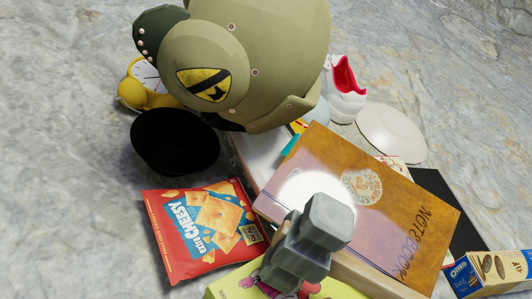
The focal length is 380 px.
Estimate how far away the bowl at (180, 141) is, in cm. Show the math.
Opposite edges: (131, 141), (219, 142)
True size ≈ 12.6 cm
Size in the image = sqrt((219 - 131)^2 + (142 - 141)^2) = 88 px
Distance from the camera = focal length * true size / size in the image = 380 * 12.6 / 88 = 54.4 cm
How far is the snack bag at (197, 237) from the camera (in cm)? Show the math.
Opposite edges: (155, 236), (251, 204)
True size ≈ 13.2 cm
Size in the image = sqrt((251 - 155)^2 + (236 - 204)^2) = 101 px
Distance from the camera = focal length * true size / size in the image = 380 * 13.2 / 101 = 49.7 cm
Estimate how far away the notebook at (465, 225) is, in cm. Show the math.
Opposite edges: (408, 167), (489, 250)
True size ≈ 22.0 cm
Size in the image = sqrt((489 - 408)^2 + (250 - 167)^2) = 116 px
Distance from the camera = focal length * true size / size in the image = 380 * 22.0 / 116 = 72.1 cm
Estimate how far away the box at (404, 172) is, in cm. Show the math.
Opposite edges: (385, 155), (453, 266)
True size ≈ 21.3 cm
Size in the image = sqrt((453 - 385)^2 + (266 - 155)^2) = 130 px
Distance from the camera = focal length * true size / size in the image = 380 * 21.3 / 130 = 62.3 cm
